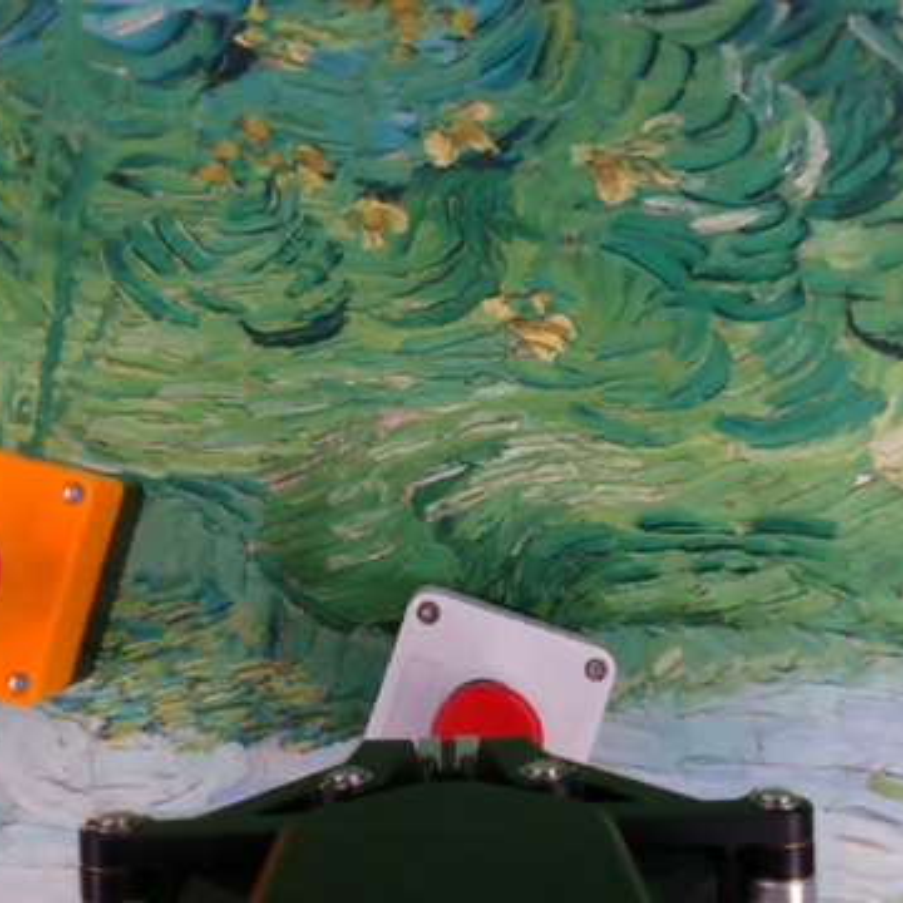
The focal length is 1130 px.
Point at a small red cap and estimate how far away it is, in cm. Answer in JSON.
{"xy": [485, 711], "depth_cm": 33.1}
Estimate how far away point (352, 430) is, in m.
0.442
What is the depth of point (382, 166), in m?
0.446
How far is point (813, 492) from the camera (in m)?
0.440
